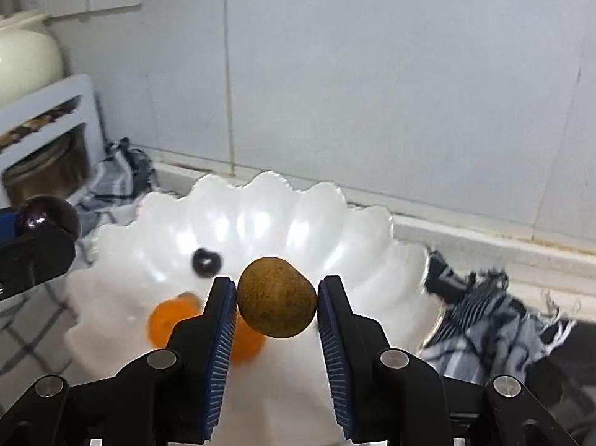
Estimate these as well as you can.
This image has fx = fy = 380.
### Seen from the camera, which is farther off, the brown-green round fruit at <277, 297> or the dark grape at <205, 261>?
the dark grape

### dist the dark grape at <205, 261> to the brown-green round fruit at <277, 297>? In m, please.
0.241 meters

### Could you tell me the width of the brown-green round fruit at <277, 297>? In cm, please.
2.7 centimeters

